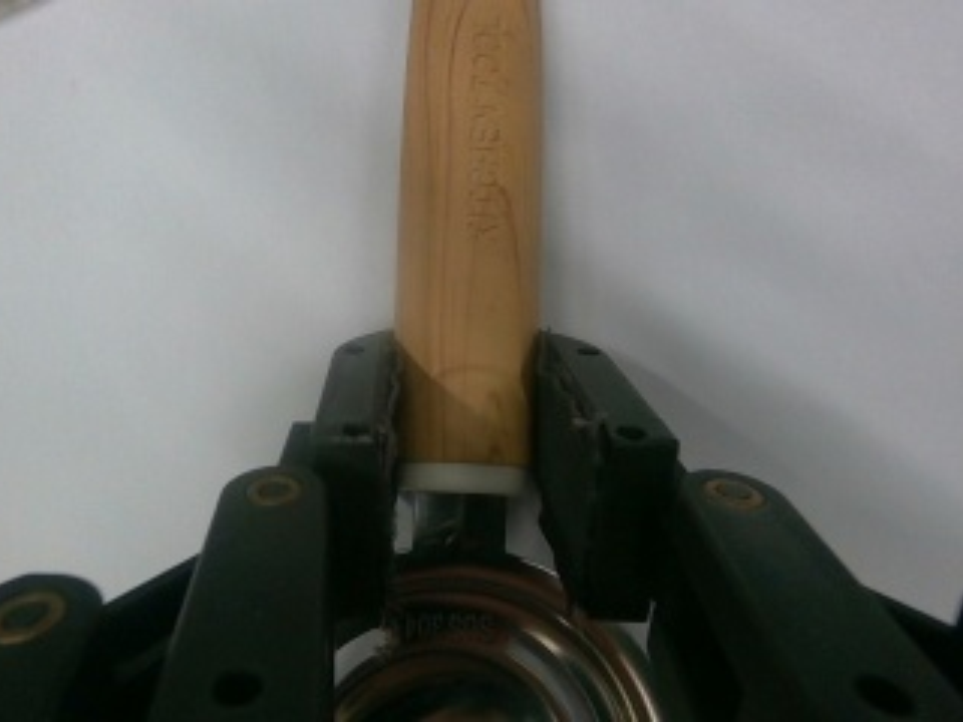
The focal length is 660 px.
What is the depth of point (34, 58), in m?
0.13
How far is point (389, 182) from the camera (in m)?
0.12
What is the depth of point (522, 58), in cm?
9.8
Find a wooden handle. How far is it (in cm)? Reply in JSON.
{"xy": [473, 85], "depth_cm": 9.3}
